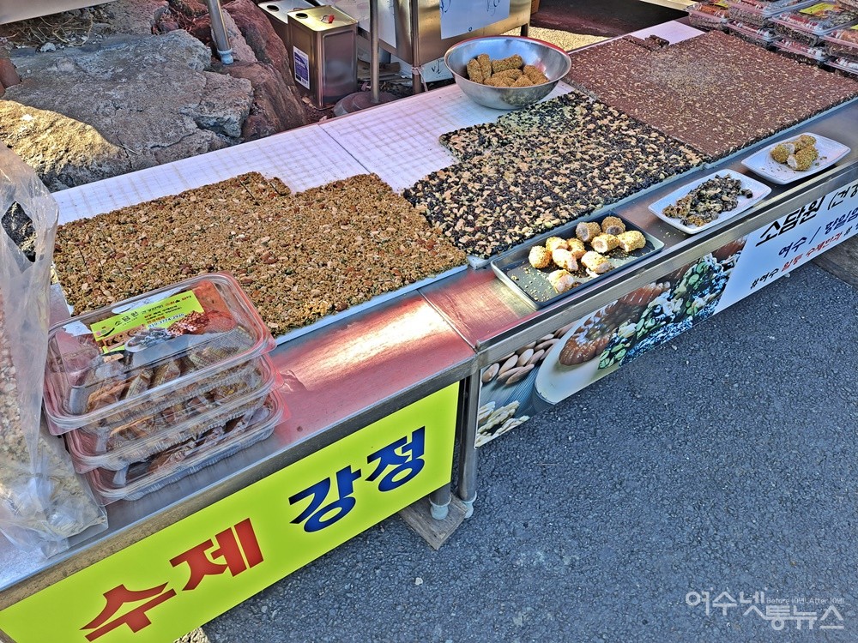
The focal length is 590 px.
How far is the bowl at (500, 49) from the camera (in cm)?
158.1
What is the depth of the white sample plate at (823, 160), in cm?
140.9
